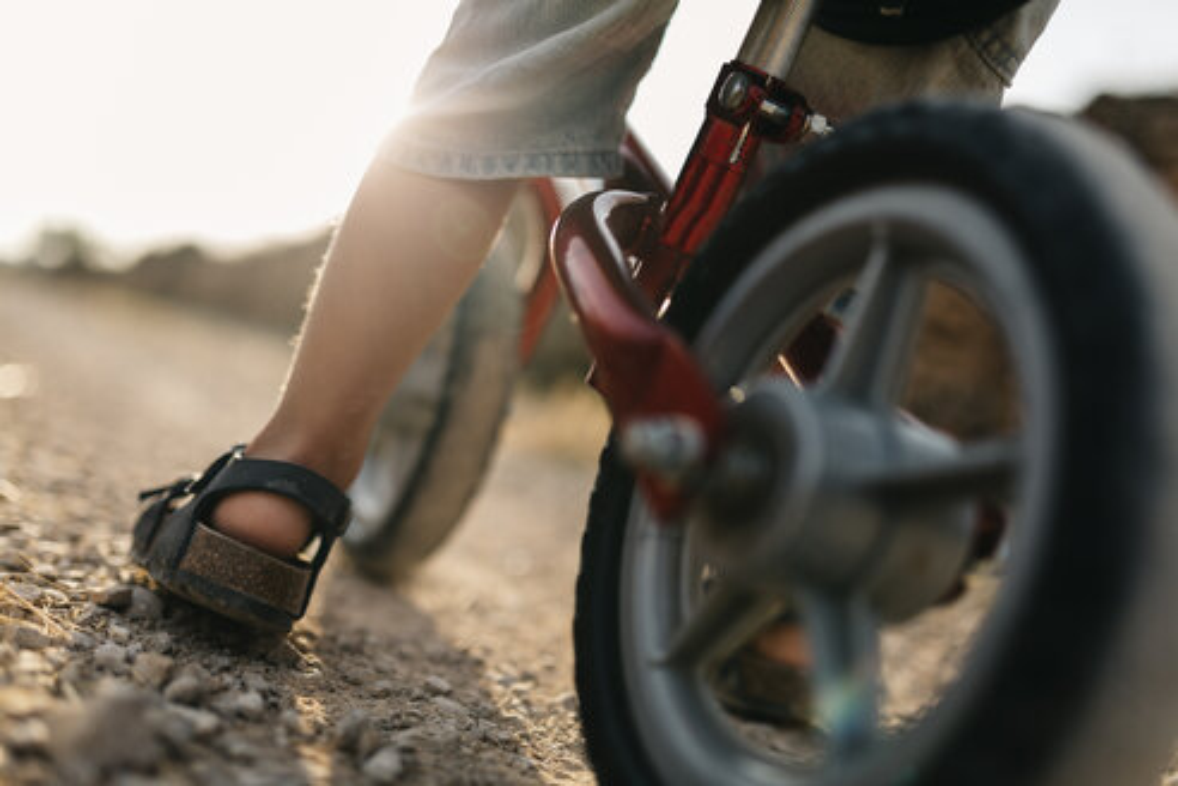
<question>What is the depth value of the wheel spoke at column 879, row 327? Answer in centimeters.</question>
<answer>Approximately 49.4 cm</answer>
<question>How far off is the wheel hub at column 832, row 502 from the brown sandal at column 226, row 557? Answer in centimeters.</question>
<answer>Approximately 28.6 cm</answer>
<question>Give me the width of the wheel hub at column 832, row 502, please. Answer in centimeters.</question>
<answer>Approximately 6.3 cm</answer>
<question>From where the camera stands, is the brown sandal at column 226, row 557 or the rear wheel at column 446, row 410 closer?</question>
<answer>The brown sandal</answer>
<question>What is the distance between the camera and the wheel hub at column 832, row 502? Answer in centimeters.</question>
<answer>Approximately 46.0 cm</answer>
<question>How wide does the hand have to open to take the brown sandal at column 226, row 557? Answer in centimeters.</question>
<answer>Approximately 7.7 cm</answer>
